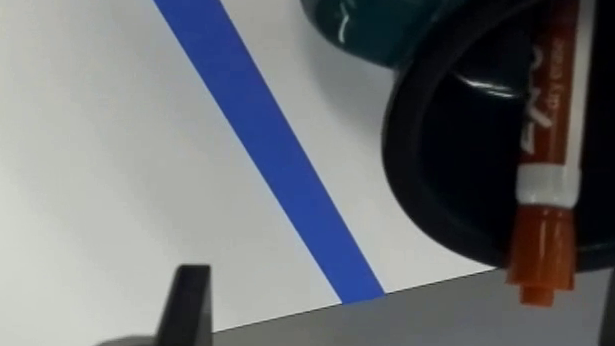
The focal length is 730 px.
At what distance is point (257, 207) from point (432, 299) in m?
0.139

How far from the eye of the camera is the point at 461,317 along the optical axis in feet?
1.400

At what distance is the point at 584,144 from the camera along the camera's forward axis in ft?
0.752

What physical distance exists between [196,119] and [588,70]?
0.161 metres

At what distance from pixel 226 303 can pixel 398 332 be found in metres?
0.109

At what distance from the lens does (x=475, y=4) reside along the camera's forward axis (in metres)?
0.177

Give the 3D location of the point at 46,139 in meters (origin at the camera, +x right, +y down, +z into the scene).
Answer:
(-0.118, -0.015, 0.326)

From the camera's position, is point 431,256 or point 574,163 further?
point 431,256

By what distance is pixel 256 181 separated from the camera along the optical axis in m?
0.332

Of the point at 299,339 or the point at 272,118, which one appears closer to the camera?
the point at 272,118

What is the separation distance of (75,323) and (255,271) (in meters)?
0.119

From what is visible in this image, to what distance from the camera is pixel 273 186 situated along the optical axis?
333mm

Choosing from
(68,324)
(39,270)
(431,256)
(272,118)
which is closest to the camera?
(272,118)

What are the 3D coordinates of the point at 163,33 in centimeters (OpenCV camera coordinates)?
(-5.7, -5.5, 28.8)

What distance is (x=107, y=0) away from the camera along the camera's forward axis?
0.922 feet

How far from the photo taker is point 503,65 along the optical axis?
9.11 inches

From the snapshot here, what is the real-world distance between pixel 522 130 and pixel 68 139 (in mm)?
201

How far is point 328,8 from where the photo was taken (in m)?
0.198

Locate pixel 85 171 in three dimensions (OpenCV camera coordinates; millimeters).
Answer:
(-104, -1, 337)

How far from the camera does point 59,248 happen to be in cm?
37.0

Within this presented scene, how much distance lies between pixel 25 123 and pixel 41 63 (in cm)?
3.4

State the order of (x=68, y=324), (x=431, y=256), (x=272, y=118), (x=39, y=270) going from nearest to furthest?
(x=272, y=118), (x=431, y=256), (x=39, y=270), (x=68, y=324)
